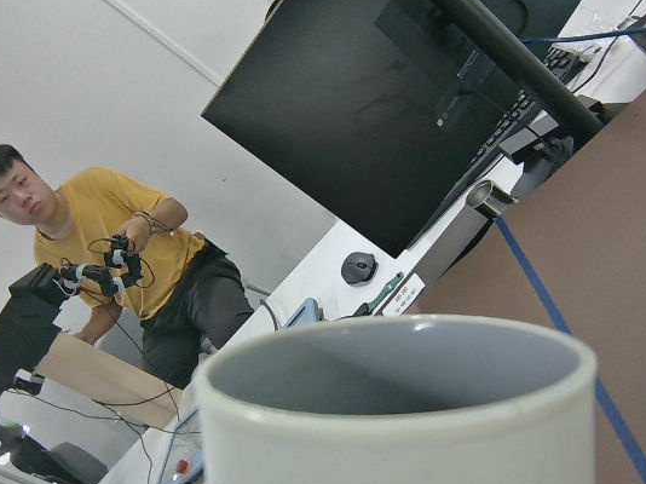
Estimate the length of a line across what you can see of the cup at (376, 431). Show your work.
Actual span: about 7.6 cm
Edges: (202, 431), (593, 431)
Apparent span = 593 - 202 = 391 px
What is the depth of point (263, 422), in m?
0.098
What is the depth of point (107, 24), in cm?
223.6
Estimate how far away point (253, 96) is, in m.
0.641
